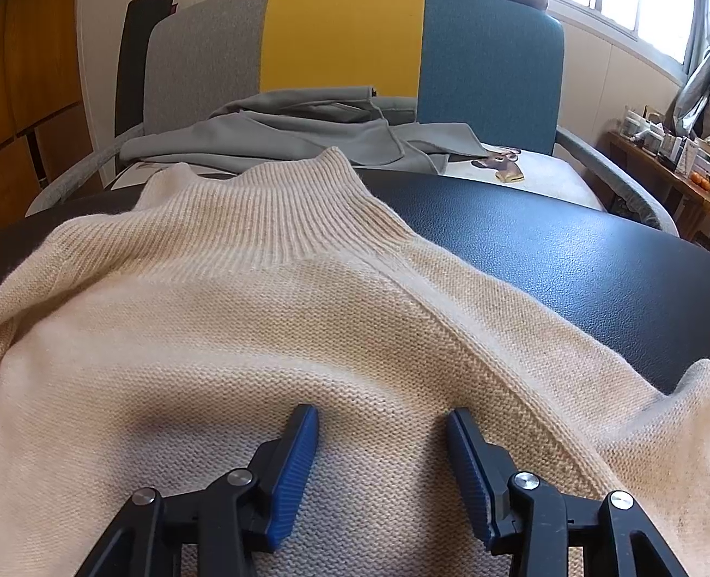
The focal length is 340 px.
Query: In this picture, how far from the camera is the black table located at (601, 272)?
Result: Somewhere near 21.7 centimeters.
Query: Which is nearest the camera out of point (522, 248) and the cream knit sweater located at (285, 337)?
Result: The cream knit sweater located at (285, 337), I think.
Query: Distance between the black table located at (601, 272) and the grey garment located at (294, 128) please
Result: ~59.4 centimeters
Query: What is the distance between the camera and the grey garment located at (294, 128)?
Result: Estimated at 61.6 centimeters.
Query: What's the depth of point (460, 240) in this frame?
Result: About 23.5 centimeters from the camera.
